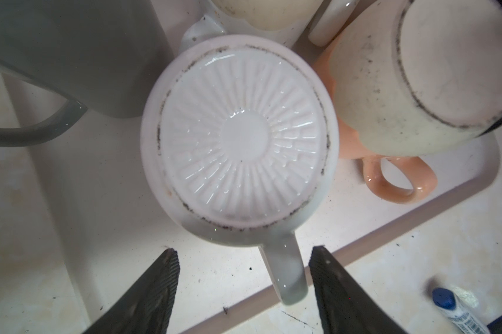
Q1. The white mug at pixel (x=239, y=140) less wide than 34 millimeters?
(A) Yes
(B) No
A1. B

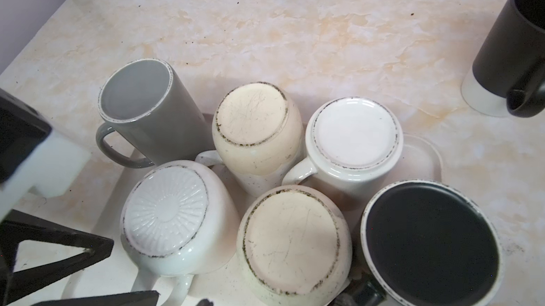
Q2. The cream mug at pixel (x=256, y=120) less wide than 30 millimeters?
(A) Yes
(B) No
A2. B

